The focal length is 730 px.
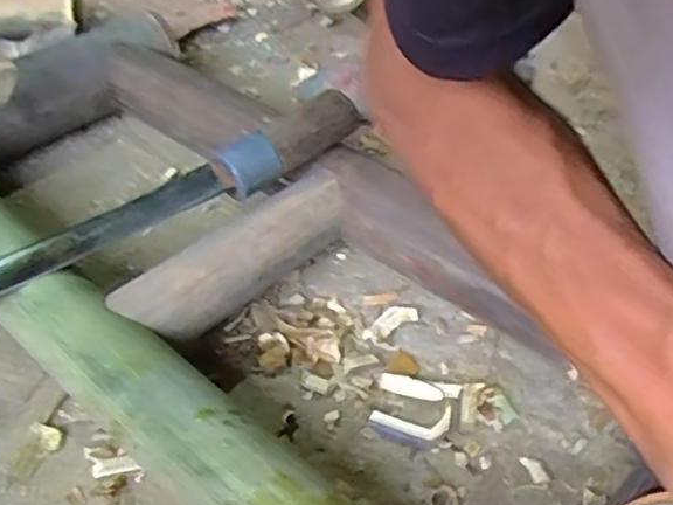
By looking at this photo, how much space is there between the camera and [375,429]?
1.456ft

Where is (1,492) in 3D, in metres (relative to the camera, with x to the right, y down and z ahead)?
(-0.195, 0.140, 0.414)

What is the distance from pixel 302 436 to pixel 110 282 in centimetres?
20.5

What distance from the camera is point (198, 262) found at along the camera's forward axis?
467 millimetres

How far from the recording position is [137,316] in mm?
433

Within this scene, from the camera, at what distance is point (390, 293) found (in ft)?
1.74

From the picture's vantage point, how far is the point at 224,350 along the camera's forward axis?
19.37 inches

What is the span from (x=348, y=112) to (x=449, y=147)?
9.52 inches

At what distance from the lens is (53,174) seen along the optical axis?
659 millimetres

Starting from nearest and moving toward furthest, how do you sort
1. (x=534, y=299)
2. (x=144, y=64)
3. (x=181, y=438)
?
(x=534, y=299) → (x=181, y=438) → (x=144, y=64)

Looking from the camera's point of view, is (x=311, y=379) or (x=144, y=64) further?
(x=144, y=64)

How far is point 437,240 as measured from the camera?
477 mm

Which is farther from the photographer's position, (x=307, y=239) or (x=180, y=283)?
(x=307, y=239)

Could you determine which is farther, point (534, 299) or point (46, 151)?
point (46, 151)

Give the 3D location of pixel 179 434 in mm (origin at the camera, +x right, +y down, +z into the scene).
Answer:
(-80, 93, 367)

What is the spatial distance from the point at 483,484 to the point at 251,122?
328mm

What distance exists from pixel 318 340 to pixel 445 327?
9.0 centimetres

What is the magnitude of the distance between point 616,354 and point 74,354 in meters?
0.30

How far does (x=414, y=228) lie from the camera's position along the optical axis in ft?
1.60

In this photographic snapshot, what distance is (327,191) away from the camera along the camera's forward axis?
0.51 meters

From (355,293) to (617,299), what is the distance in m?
0.30

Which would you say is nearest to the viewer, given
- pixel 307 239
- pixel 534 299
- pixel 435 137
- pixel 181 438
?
pixel 534 299

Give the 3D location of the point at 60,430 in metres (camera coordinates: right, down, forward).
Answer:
(-0.171, 0.110, 0.443)
